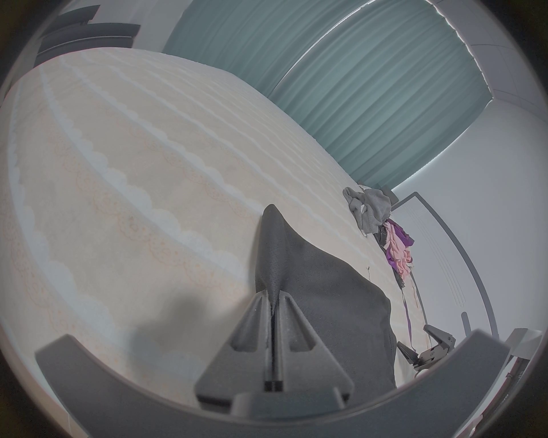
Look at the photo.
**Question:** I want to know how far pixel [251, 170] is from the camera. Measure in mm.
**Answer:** 202 millimetres

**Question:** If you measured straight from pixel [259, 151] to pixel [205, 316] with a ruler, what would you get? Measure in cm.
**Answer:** 25.8 centimetres

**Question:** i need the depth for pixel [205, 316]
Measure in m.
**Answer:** 0.078 metres

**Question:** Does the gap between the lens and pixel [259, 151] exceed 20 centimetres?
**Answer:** yep

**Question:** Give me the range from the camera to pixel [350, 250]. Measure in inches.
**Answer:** 10.8 inches

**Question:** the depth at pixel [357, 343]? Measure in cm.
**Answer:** 13.1 centimetres

